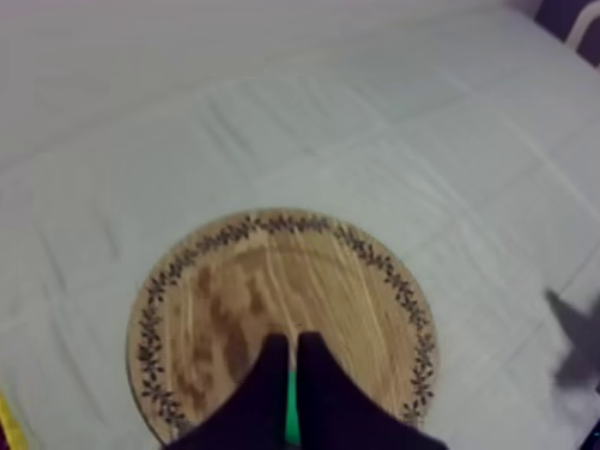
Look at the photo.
Question: Not the pixel distance, the real one: how far is the spot at [35, 427] from the spot at [36, 334]? (Unit: m)
Answer: The 3D distance between the spot at [35, 427] and the spot at [36, 334] comes to 0.110 m.

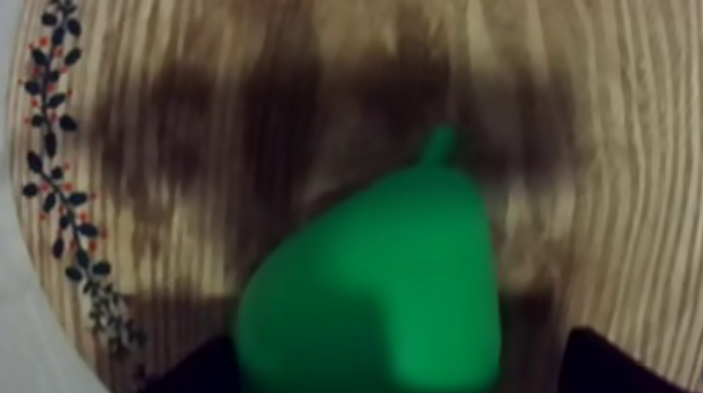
Question: Not the pixel distance, the real one: how far is the spot at [193, 130] from the spot at [180, 236]? (Unit: m)
Answer: The 3D distance between the spot at [193, 130] and the spot at [180, 236] comes to 0.035 m.

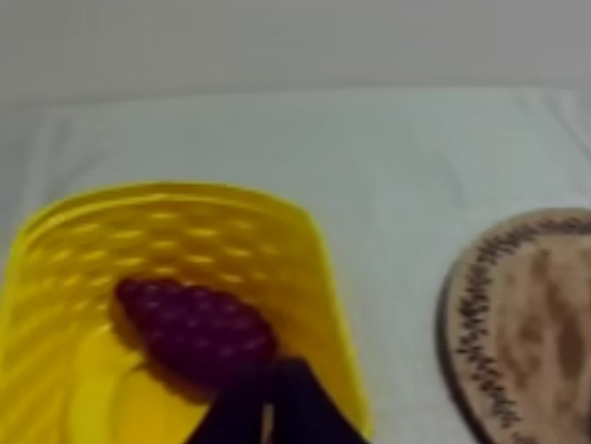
Question: Not the pixel distance, the real one: how far is the spot at [119, 90] from the spot at [88, 292]? (Unit: m)
Answer: The 3D distance between the spot at [119, 90] and the spot at [88, 292] comes to 0.324 m.

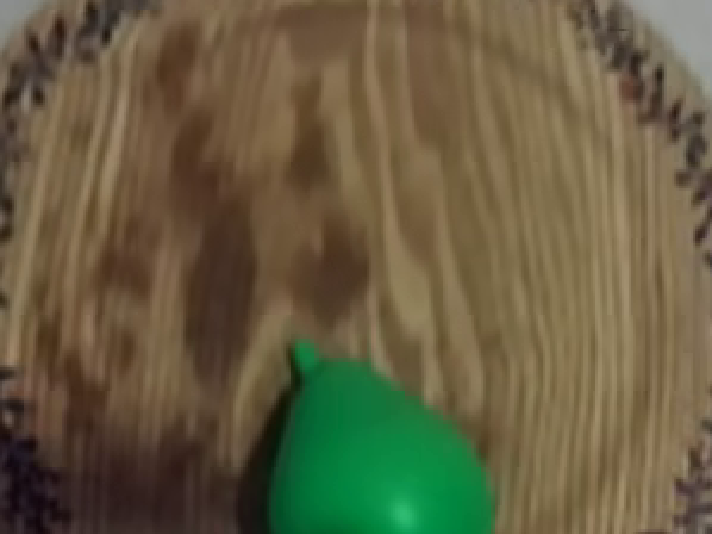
Question: Not the pixel distance, the real one: how far is the spot at [594, 177] from the spot at [86, 501]? (Unit: m)
Answer: The 3D distance between the spot at [594, 177] and the spot at [86, 501] comes to 0.224 m.

